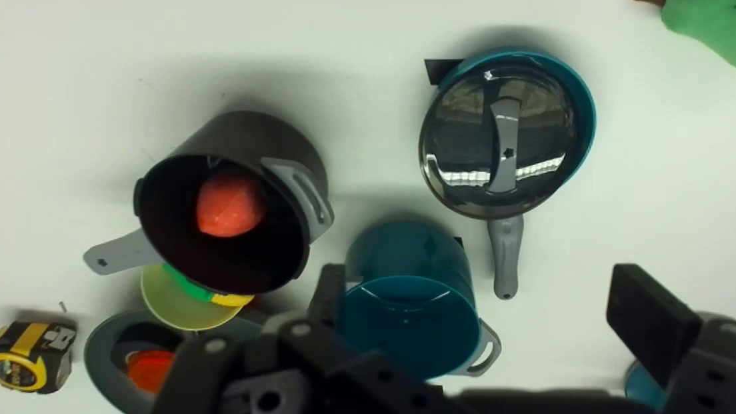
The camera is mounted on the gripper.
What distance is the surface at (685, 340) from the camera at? 11.8 centimetres from the camera.
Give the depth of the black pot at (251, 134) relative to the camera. 32.1 centimetres from the camera.
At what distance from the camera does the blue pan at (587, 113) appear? I'd estimate 31.7 centimetres.
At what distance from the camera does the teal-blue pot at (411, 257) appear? That's 36.7 centimetres.
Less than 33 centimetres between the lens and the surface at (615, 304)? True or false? true
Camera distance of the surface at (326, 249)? It's about 43.4 centimetres away.
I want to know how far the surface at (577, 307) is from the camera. Approximately 45.0 centimetres.
